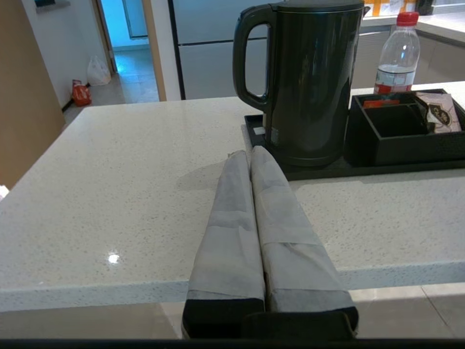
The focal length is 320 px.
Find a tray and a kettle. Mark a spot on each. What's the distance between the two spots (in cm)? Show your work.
Tray: pixel (338, 168), depth ≈ 55.1 cm
Kettle: pixel (313, 27), depth ≈ 43.7 cm
Difference across the image ≈ 20.7 cm
Depth difference = 55.1 - 43.7 = 11.4 cm
Straight-line distance = sqrt(difference across the image^2 + depth difference^2) = sqrt(20.7^2 + 11.4^2) = 23.6 cm
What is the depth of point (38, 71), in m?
2.748
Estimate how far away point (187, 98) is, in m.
2.122
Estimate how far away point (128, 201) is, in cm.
50.0
